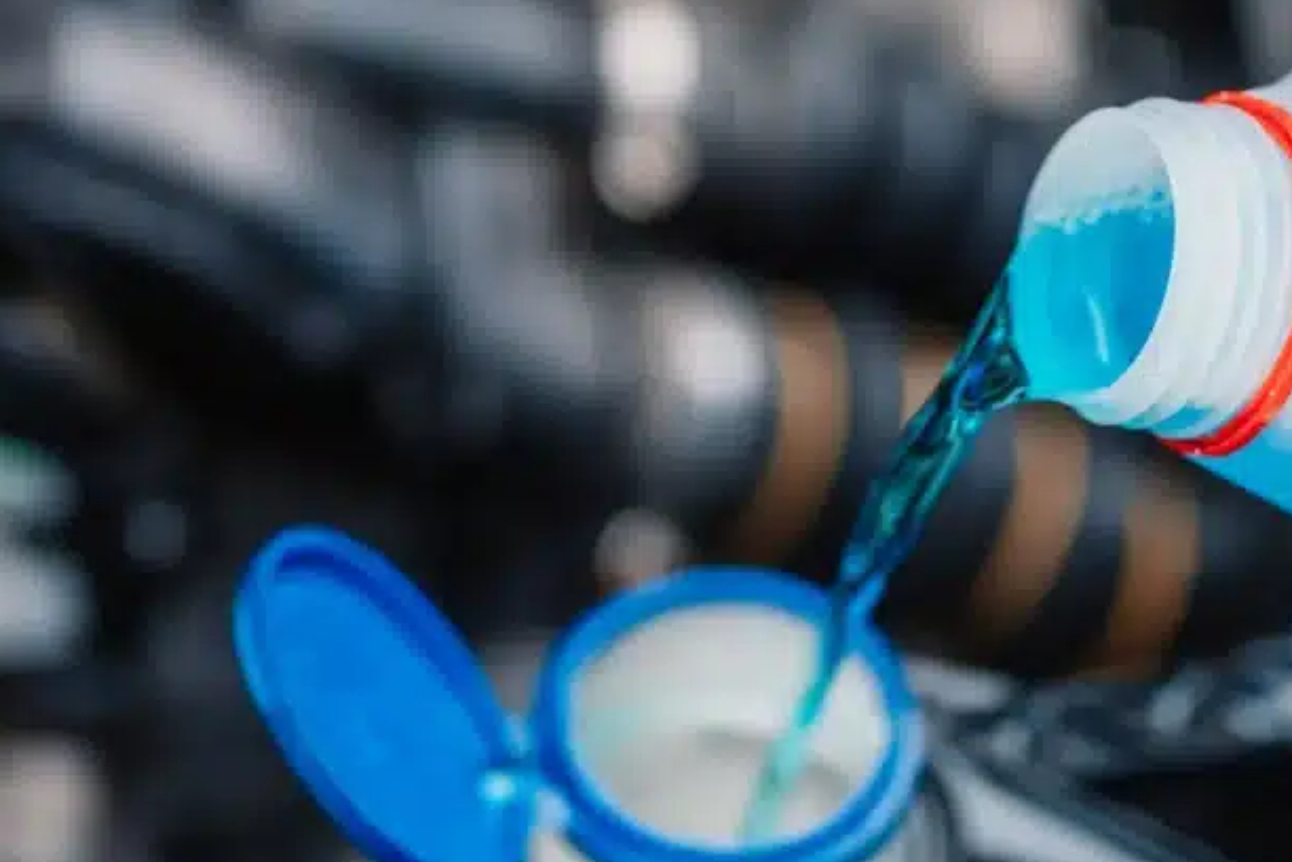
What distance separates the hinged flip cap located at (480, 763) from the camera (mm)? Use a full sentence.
The hinged flip cap located at (480, 763) is at a depth of 439 millimetres.
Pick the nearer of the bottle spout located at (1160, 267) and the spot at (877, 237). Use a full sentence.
Looking at the bottle spout located at (1160, 267) and the spot at (877, 237), the camera sits closer to the bottle spout located at (1160, 267).
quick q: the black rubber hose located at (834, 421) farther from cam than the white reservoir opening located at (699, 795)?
Yes.
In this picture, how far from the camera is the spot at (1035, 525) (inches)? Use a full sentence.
From the viewpoint of this photo, the spot at (1035, 525) is 24.7 inches away.
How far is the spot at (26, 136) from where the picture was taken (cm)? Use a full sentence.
The camera sees the spot at (26, 136) at a depth of 52.7 centimetres.
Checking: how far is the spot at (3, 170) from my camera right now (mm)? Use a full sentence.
The estimated depth of the spot at (3, 170) from the camera is 531 millimetres.
